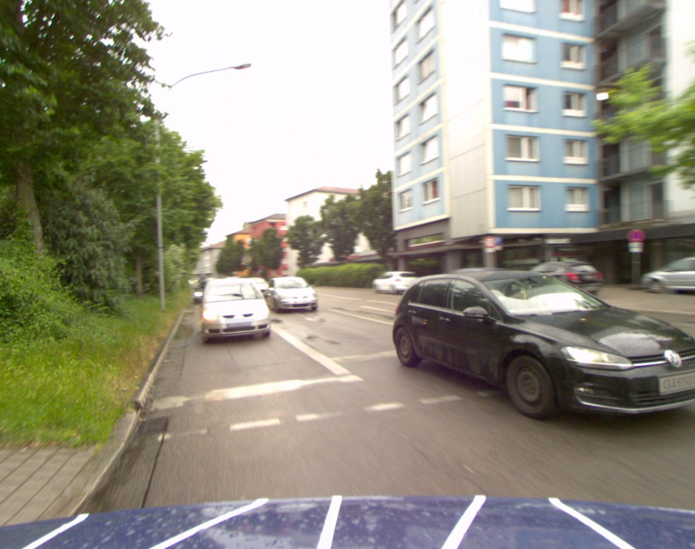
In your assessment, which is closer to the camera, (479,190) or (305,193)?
(479,190)

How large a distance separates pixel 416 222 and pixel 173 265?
16.8 meters

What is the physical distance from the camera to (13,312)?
18.9 feet

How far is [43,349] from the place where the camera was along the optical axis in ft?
19.1

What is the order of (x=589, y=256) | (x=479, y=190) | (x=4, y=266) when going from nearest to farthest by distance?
(x=4, y=266), (x=479, y=190), (x=589, y=256)

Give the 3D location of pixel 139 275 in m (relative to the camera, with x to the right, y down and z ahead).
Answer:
(-9.11, 0.04, 18.34)

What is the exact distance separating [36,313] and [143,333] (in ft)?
15.1

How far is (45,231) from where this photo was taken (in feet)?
28.4

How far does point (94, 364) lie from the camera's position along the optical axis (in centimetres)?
605

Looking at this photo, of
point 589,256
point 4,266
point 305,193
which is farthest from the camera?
point 305,193

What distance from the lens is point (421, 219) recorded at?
29614 mm

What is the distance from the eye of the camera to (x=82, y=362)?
20.9 feet

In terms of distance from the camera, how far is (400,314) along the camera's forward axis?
21.4ft

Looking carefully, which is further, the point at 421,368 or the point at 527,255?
the point at 527,255

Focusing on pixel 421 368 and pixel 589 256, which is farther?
pixel 589 256

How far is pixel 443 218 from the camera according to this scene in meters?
27.0

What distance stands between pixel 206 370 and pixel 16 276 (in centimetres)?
333

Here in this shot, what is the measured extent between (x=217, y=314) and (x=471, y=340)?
6.79m

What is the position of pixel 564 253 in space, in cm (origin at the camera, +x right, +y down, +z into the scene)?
(1418, -135, 2807)

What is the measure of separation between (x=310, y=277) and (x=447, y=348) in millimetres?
52407

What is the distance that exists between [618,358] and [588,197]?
24.5 meters

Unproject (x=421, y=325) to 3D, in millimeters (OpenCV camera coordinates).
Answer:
(1043, 729, 6022)

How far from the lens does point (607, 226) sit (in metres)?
24.9
